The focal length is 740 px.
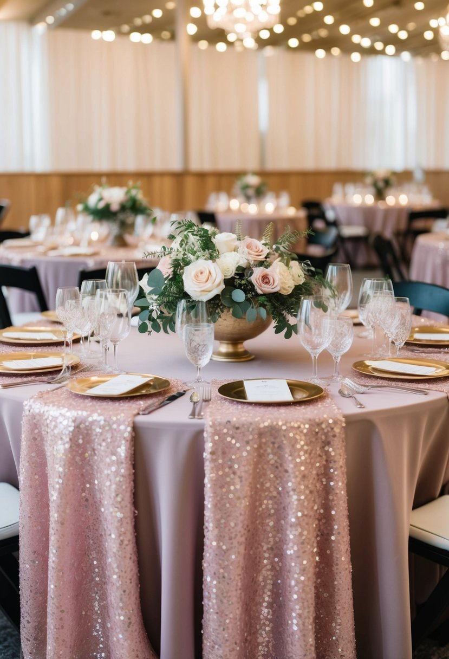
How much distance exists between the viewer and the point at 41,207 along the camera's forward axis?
33.7 ft

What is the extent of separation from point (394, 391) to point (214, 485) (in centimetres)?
53

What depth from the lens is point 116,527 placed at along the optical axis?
1.62 m

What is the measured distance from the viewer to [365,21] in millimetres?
11508

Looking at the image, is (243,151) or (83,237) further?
(243,151)

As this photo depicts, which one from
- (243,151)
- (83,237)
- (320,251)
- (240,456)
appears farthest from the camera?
(243,151)

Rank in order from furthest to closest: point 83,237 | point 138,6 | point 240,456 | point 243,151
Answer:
point 243,151, point 138,6, point 83,237, point 240,456

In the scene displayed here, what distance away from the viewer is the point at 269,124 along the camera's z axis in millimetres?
12797

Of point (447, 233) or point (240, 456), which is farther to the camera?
point (447, 233)

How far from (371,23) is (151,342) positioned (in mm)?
10758

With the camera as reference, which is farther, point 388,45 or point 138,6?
point 388,45

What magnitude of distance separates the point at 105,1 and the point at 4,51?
175 cm

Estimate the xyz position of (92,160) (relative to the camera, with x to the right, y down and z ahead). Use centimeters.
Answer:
(-203, -262, 1139)

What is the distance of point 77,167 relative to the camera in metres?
11.3

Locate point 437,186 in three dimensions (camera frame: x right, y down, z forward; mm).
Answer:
(4161, -2790, 14406)

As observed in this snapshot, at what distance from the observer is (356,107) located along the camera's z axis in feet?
44.1

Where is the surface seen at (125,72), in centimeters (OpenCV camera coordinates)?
(-155, -401, 1153)

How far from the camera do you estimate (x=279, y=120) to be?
42.3 feet

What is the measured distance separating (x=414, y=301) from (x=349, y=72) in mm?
11325

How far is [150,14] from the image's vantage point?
10617 millimetres

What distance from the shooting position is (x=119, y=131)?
1156cm

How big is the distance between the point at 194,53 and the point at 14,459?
1121 cm

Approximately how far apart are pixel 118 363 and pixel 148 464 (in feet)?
1.76
